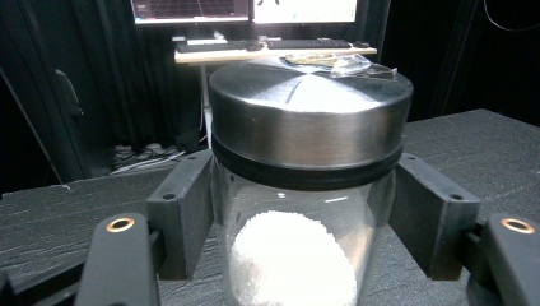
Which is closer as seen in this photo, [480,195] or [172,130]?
[480,195]

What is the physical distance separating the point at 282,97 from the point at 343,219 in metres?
0.035

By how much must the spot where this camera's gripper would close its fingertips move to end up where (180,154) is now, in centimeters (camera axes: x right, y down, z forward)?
(-69.4, 0.3, 199.6)

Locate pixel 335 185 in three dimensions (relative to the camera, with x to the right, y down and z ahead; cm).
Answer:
(1.6, 0.8, 6.6)

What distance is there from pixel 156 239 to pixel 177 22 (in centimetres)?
185.6

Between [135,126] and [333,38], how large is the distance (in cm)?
151.1

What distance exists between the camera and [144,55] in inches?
71.00

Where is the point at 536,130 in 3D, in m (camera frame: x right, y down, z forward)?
(0.323, -0.028, 0.333)

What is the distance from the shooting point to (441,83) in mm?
1206

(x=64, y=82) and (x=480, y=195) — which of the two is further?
(x=64, y=82)

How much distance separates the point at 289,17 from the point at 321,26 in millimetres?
244

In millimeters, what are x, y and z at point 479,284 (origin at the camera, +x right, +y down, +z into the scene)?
(48, 30, 63)

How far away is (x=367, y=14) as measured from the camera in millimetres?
1883

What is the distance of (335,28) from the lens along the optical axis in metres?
1.873

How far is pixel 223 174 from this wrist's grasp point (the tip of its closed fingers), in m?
0.043

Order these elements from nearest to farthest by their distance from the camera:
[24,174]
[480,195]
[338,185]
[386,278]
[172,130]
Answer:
[338,185] < [386,278] < [480,195] < [24,174] < [172,130]

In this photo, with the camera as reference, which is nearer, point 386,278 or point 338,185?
point 338,185

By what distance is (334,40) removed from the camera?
1756 mm

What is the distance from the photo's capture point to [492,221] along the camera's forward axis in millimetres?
63

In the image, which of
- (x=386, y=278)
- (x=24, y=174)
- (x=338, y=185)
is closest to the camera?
(x=338, y=185)

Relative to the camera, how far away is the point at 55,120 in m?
1.152

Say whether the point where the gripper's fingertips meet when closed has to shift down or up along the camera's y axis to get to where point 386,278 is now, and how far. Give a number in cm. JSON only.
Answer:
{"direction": "down", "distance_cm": 6.5}

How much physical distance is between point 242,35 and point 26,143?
4.407ft

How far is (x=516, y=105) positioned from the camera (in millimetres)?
1006

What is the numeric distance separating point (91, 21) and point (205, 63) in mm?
850

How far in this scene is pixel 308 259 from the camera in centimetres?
7.4

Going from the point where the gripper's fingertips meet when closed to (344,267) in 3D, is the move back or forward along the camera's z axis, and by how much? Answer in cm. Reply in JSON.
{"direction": "back", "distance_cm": 3.6}
